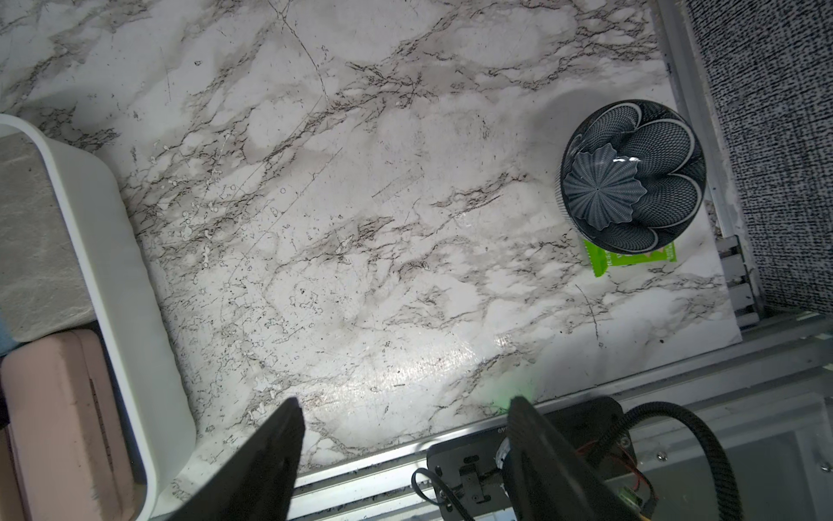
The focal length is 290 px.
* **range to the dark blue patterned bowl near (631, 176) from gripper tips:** 30.0 cm.
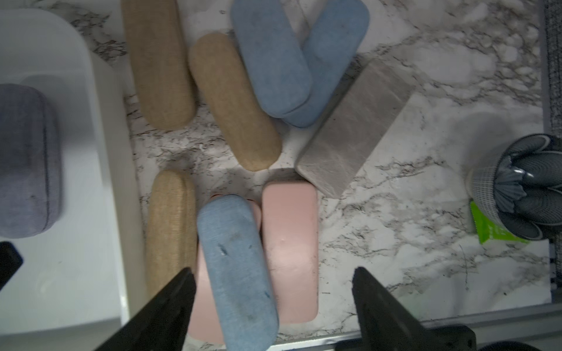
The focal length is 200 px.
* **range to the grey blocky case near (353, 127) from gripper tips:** 20.1 cm.
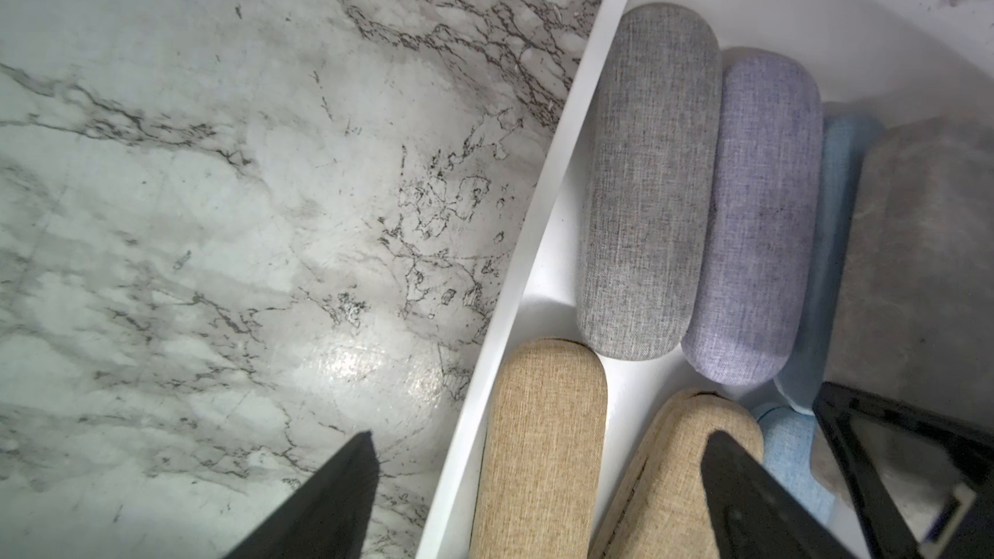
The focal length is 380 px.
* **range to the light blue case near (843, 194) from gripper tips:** 19.9 cm.
